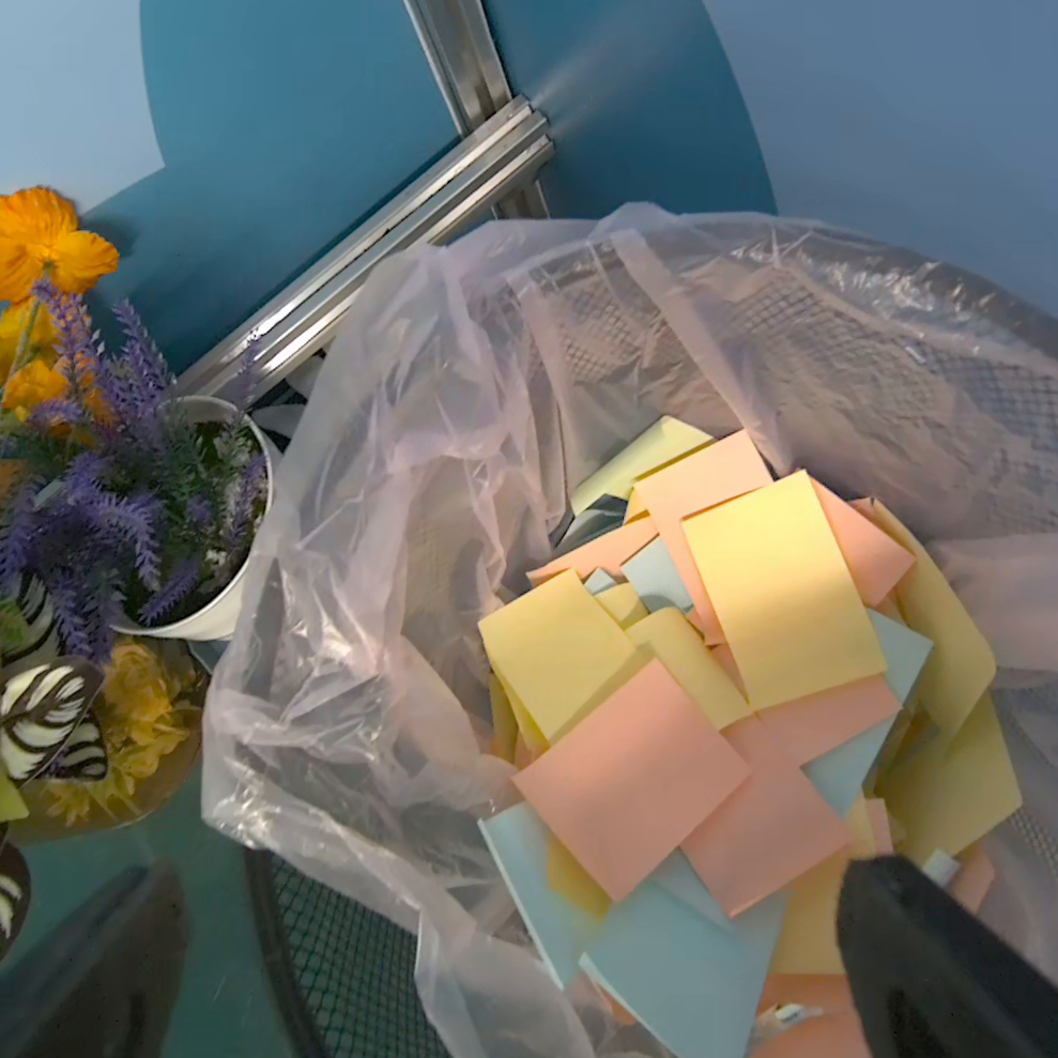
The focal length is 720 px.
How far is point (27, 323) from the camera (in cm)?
35.6
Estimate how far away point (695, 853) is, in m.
0.235
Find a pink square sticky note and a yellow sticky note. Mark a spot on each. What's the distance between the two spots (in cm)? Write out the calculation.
Pink square sticky note: at (714, 475), depth: about 25.4 cm
Yellow sticky note: at (785, 600), depth: about 24.5 cm
Gap in the image plane: about 4.6 cm
Depth gap = 25.4 - 24.5 = 0.9 cm
Total distance = sqrt(gap in the image plane^2 + depth gap^2) = sqrt(4.6^2 + 0.9^2) = 4.7 cm
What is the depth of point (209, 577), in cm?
38.2
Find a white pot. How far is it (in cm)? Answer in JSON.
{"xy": [193, 631], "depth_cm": 39.7}
